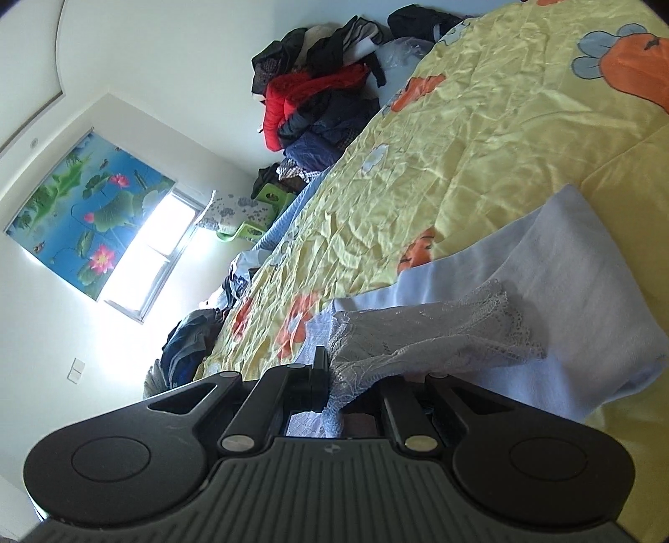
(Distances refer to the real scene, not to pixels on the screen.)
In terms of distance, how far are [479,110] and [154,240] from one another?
2.55 m

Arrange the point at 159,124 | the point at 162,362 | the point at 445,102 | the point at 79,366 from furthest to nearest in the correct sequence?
1. the point at 159,124
2. the point at 79,366
3. the point at 162,362
4. the point at 445,102

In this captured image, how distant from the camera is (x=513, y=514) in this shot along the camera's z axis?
0.107 ft

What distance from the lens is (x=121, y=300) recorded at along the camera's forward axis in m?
1.97

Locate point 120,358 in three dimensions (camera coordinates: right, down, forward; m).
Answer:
(-1.510, 0.566, 1.825)

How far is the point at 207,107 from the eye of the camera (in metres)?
2.24

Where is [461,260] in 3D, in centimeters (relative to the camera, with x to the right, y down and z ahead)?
(8.2, -1.2, 18.1)

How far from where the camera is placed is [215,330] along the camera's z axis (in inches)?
34.74

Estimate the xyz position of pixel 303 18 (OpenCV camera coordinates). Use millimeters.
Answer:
(-163, -1626, 1427)

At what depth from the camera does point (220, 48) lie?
1.71m

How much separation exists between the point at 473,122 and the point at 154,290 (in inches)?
94.57

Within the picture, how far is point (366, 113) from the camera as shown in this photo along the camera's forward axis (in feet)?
4.35

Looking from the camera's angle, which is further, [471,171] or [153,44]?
[153,44]

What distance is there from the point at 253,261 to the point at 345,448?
86.9 centimetres

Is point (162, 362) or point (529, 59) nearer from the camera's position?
point (529, 59)

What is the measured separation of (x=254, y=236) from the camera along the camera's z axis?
2.21 m

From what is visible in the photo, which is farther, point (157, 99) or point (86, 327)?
point (157, 99)

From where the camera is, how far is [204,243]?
2.44 m

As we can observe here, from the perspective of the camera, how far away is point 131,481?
3.8 centimetres

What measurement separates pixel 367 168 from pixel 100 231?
7.931 feet

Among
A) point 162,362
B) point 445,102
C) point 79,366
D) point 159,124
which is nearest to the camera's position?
point 445,102

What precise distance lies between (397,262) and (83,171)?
2924 millimetres

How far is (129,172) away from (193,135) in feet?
2.40
